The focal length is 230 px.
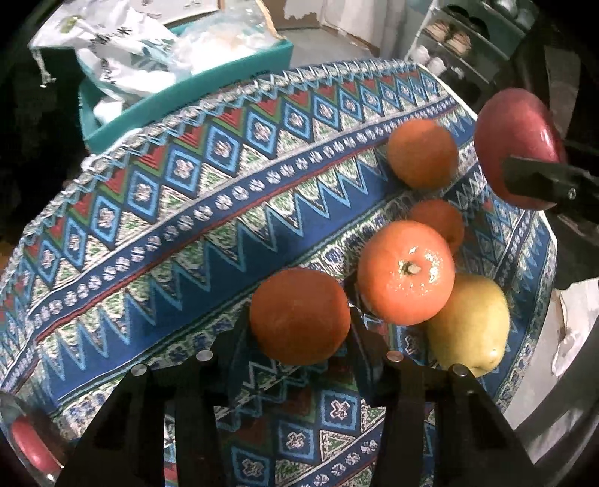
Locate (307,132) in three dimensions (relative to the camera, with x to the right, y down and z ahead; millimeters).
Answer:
(9, -107, 186)

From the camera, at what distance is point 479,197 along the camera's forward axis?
204mm

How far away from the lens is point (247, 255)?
152mm

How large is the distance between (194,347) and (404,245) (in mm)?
138

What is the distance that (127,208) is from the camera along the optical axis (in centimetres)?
13.6

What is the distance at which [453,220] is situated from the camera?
0.14m

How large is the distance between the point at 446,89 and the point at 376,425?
17.19 inches

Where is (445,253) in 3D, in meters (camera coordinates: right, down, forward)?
(0.087, 0.000, 0.115)

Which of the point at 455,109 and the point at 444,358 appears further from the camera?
the point at 455,109

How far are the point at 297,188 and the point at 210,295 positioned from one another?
101mm

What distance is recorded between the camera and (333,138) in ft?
0.63

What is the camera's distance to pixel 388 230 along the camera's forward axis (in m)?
0.13

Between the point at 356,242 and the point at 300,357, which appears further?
the point at 356,242

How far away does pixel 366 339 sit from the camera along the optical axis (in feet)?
0.29

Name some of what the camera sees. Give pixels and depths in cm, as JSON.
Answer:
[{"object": "patterned counter", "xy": [168, 224], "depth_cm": 14.4}, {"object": "pear", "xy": [471, 321], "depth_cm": 10.2}, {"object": "orange", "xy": [299, 317], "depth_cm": 9.0}]

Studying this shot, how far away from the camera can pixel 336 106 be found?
199mm

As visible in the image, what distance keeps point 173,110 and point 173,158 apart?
0.552ft

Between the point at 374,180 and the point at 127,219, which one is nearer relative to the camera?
the point at 127,219
